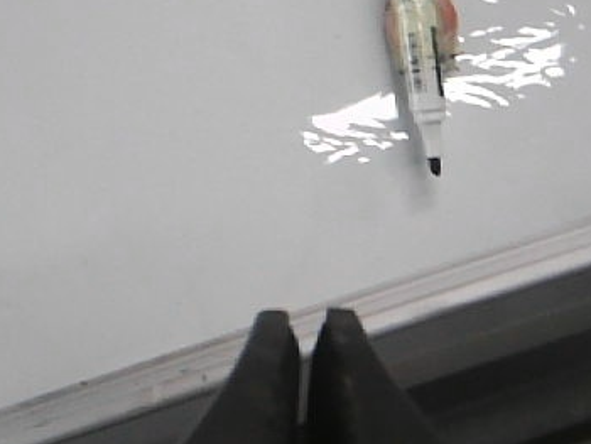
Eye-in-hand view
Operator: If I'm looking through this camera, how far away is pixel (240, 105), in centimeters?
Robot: 34.3 cm.
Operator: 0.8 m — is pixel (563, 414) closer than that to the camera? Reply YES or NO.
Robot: YES.
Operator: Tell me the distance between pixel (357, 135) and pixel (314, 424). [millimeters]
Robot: 251 mm.
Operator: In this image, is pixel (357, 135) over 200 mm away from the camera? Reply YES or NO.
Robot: YES.
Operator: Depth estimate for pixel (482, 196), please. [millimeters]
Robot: 347 mm.
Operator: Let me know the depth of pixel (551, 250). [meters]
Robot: 0.348 m.
